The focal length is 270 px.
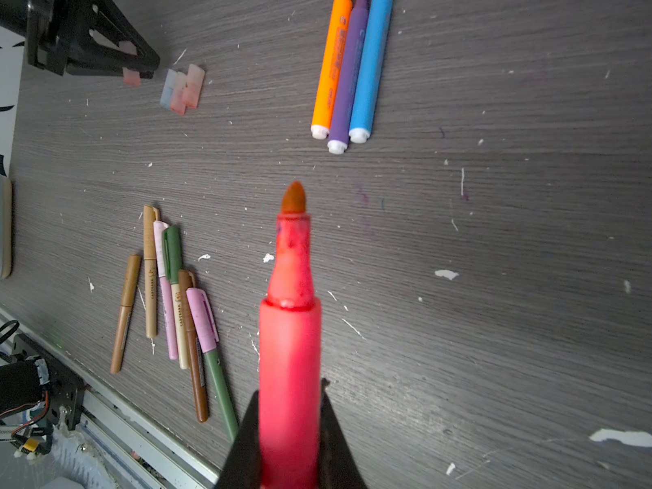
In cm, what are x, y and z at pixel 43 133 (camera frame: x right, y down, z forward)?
(-46.5, -17.2, 39.3)

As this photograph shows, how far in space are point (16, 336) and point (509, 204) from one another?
651 millimetres

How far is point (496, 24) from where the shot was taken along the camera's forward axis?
0.623 feet

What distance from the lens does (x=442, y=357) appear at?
18.9 cm

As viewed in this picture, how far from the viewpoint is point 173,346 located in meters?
0.26

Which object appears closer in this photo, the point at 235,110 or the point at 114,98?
the point at 235,110

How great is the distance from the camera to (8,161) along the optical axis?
1.498ft

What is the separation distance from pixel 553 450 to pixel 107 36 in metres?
0.47

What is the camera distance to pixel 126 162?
0.31m

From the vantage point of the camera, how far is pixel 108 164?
326mm

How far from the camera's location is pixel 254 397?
0.08 meters

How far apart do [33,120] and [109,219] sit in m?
0.29

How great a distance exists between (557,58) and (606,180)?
7.1 centimetres

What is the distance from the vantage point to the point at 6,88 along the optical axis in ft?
1.47

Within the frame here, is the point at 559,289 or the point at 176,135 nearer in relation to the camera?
the point at 559,289

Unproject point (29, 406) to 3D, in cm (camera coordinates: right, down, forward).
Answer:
(-40.1, 20.6, 31.5)

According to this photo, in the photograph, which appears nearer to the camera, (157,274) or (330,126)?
(330,126)
